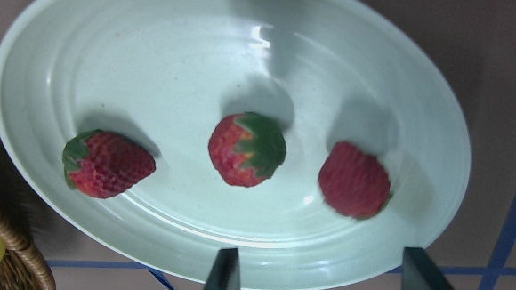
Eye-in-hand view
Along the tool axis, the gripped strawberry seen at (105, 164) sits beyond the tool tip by 3 cm.
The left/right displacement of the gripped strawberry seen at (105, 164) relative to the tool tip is 9 cm to the left.
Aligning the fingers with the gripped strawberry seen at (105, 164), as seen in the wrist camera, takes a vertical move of 3 cm up.
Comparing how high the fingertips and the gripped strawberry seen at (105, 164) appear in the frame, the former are lower.
